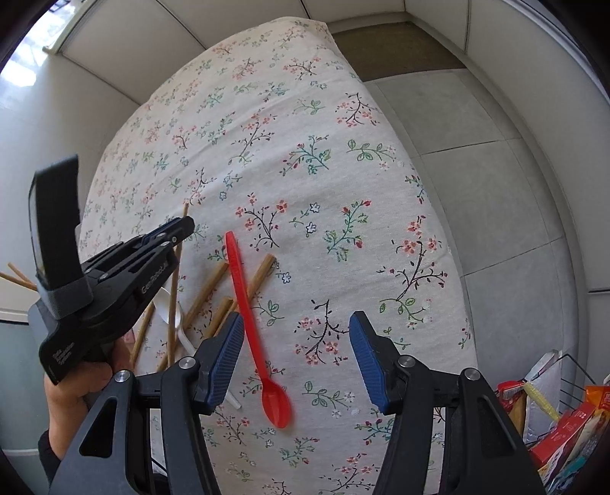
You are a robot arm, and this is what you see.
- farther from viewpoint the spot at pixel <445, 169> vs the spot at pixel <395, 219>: the spot at pixel <445, 169>
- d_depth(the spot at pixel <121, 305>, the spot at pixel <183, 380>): 3 cm
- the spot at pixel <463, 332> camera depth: 15 cm
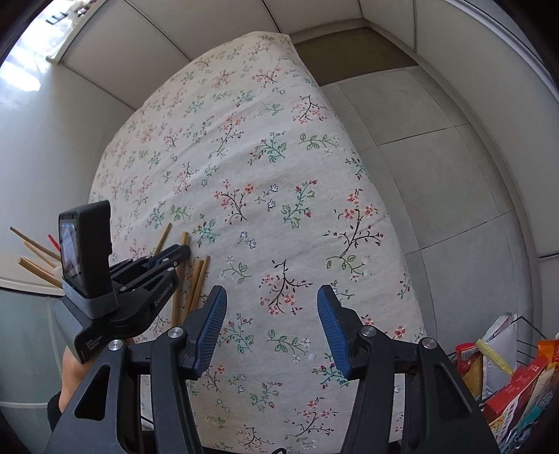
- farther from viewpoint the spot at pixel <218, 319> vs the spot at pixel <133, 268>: the spot at pixel <133, 268>
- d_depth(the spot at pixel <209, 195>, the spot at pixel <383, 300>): 10 cm
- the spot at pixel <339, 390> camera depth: 17 cm
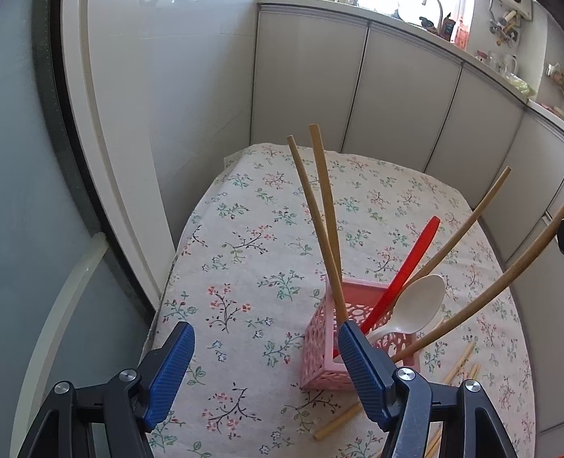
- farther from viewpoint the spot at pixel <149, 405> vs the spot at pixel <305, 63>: the spot at pixel <305, 63>
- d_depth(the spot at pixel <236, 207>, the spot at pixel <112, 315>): 20 cm
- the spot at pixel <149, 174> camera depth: 21 cm
